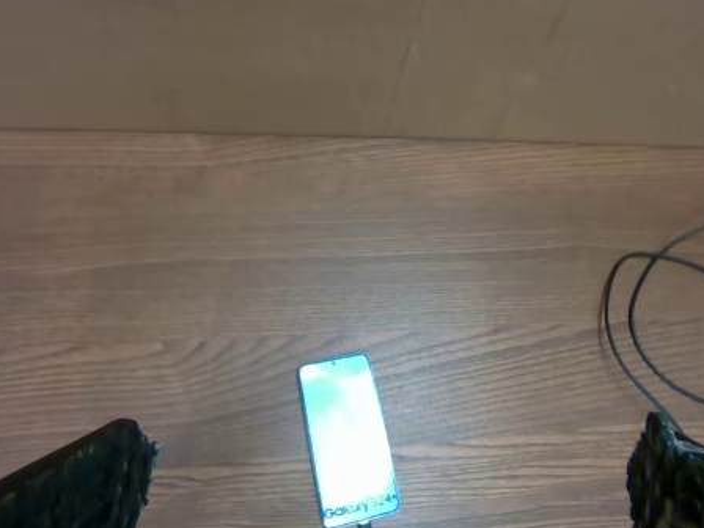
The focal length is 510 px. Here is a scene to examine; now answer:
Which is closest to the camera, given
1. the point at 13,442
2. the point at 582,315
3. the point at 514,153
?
the point at 13,442

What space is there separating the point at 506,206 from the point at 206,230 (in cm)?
36.6

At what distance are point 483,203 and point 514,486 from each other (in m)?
0.333

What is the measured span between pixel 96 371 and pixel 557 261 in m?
0.526

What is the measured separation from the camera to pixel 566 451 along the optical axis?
530 mm

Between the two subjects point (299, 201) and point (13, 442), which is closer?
point (13, 442)

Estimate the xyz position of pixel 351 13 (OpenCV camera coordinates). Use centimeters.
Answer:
(0.0, -24.0, 49.1)

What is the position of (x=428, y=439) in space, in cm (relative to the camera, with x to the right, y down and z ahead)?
(8.0, 18.2, 52.3)

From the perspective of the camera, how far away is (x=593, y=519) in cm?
50.6

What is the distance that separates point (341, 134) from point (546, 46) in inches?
10.28

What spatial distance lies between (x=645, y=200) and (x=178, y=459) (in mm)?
651

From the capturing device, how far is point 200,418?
1.687 ft

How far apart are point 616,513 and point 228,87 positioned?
619 millimetres

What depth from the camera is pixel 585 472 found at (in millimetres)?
523

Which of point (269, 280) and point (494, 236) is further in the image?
point (494, 236)

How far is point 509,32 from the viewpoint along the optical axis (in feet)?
1.688

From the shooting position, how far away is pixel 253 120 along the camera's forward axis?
62.2 centimetres

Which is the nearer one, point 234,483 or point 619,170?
point 234,483

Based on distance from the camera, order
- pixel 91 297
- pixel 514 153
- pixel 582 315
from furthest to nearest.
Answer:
pixel 514 153
pixel 582 315
pixel 91 297

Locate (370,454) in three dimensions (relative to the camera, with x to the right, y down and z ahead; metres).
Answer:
(0.019, 0.190, 0.506)

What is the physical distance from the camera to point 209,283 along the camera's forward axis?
567 millimetres

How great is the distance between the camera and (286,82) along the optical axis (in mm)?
568

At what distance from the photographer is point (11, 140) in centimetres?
61.0
